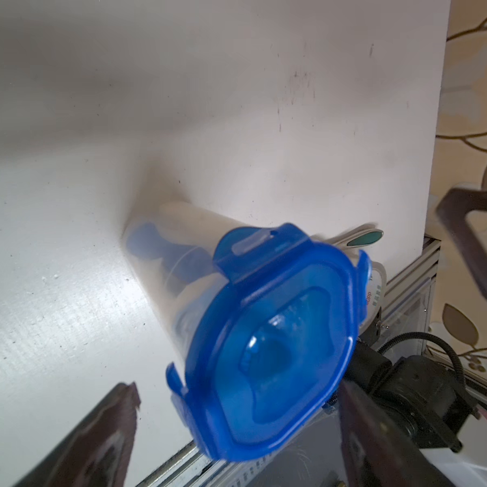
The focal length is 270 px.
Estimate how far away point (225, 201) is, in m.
0.238
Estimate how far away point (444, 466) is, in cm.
27.5
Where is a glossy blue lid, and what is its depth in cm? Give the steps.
Pixel: (247, 372)
Edges: (220, 458), (309, 238)
Size in pixels = sqrt((309 - 220)**2 + (458 - 238)**2) = 237 px
Actual size ~ 7.8 cm
Distance = focal length * actual size / size in pixels = 270 * 7.8 / 237 = 8.9 cm
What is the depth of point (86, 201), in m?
0.180
